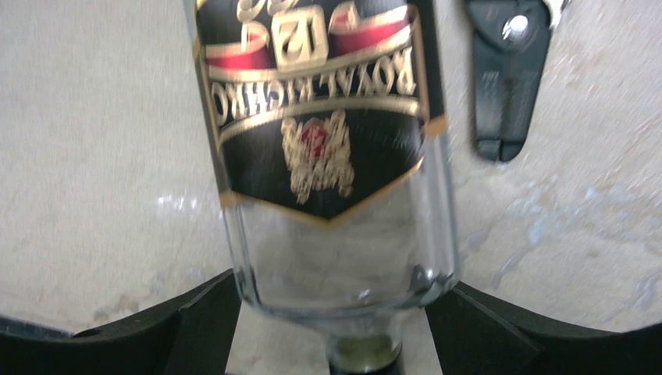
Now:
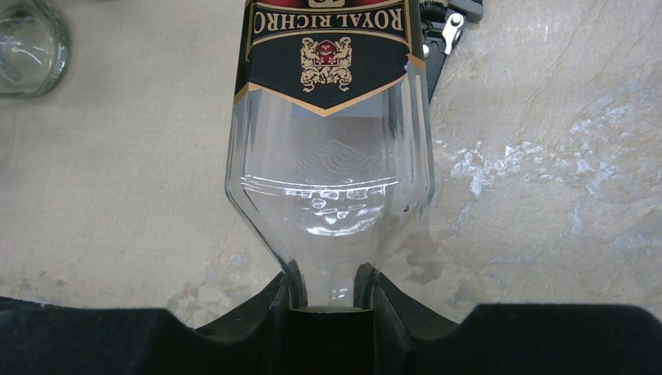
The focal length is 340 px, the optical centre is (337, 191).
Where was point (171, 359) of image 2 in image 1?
on the gripper
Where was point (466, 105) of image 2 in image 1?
[552, 122]
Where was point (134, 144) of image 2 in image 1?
[37, 88]
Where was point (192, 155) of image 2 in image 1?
[134, 122]
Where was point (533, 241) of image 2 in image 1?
[586, 308]
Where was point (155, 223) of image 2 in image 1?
[75, 211]
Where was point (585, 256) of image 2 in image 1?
hidden
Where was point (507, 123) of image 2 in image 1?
[599, 158]
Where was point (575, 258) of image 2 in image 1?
hidden
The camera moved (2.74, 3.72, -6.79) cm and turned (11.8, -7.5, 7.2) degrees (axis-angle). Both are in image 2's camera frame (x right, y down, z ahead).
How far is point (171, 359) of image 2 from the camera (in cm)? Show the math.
In image 1: it moves with the camera, so can't triangulate
Depth by eye ≈ 3.9 cm
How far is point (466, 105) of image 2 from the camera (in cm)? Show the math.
In image 1: (552, 122)
Lens distortion: small
Corrected for the turn = (552, 122) rotated by (-11.8, 7.5, -7.2) degrees = (605, 159)
Parallax in x = 605 − 466 = 139 px
Pixels from centre = 605 − 337 = 268 px
Depth = (focal length × move right − pixels from centre × move ahead) / parallax = (340 × 2.74 − 268 × (-6.79)) / 139 = (931.6 − (-1819.72)) / 139 = 2751.32 / 139 = 19.8 cm
